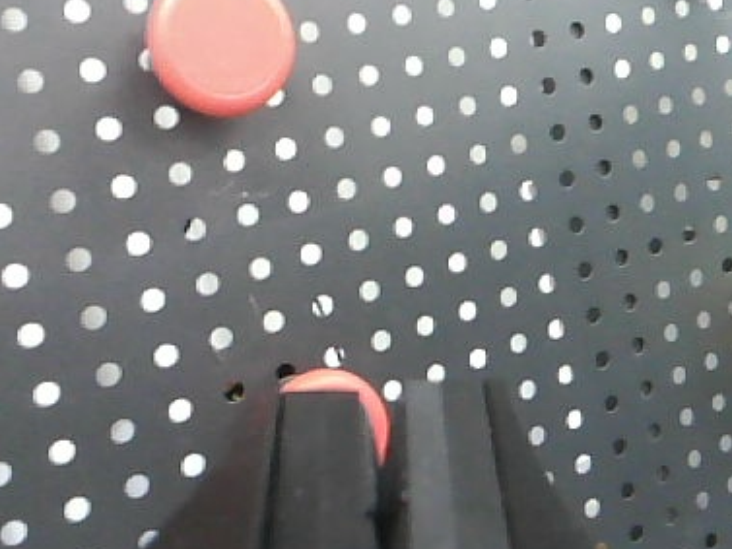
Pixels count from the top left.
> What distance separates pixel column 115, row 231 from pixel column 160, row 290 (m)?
0.020
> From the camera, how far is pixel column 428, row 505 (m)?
0.089
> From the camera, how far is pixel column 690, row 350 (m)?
0.356
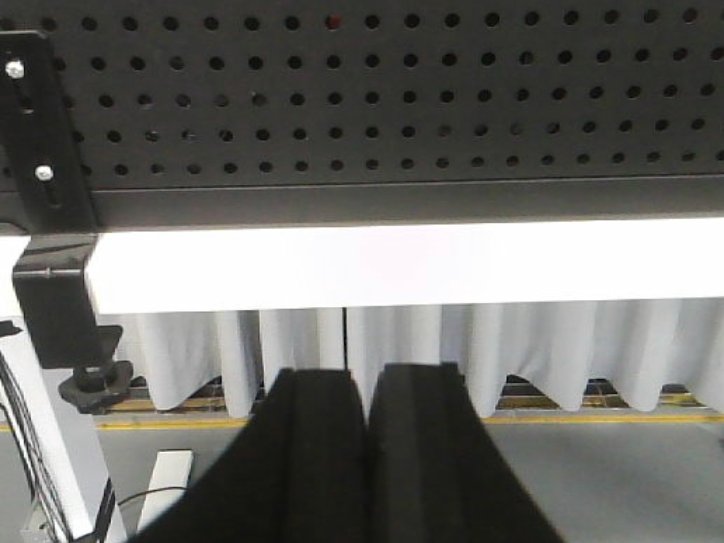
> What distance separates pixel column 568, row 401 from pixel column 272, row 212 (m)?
1.149
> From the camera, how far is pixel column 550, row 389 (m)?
1.360
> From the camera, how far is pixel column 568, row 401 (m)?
1.348
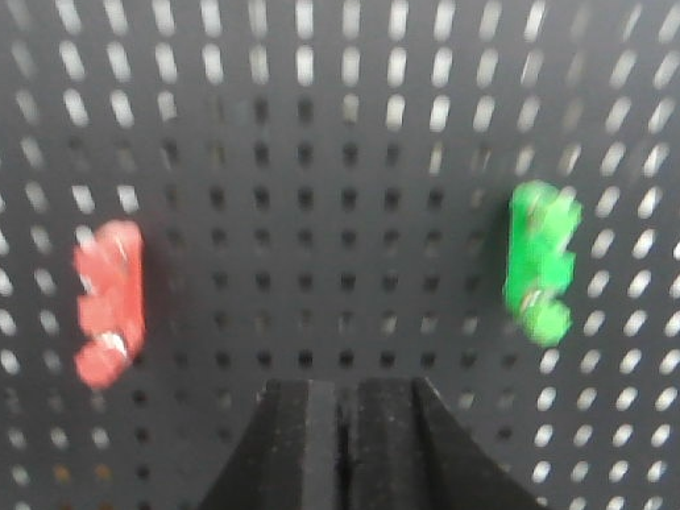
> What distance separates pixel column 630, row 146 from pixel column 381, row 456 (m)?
0.190
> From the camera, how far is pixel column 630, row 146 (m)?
0.240
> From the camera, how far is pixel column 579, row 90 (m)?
0.235
